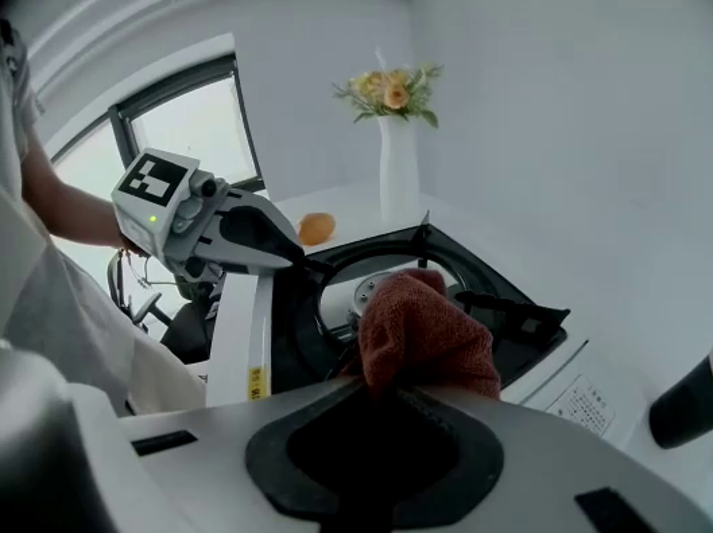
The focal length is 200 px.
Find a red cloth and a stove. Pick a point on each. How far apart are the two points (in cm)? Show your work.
Red cloth: pixel (414, 335), depth ≈ 9.0 cm
Stove: pixel (316, 292), depth ≈ 18.8 cm
Gap in the image plane ≈ 7.7 cm
Depth gap = 18.8 − 9.0 = 9.8 cm
Distance = √(gap in the image plane² + depth gap²) = √(7.7² + 9.8²) = 12.5 cm
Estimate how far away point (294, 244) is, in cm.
20.4
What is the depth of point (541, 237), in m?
0.686
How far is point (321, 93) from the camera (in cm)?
86.2
